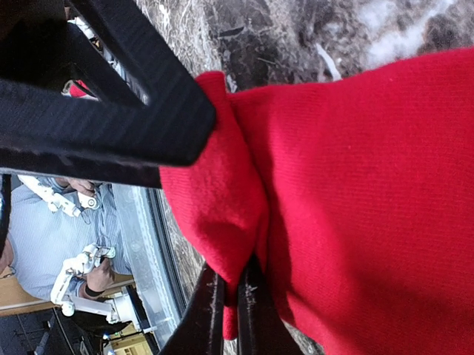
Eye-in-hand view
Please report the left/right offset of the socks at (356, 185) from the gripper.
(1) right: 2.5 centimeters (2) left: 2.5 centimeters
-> (1)
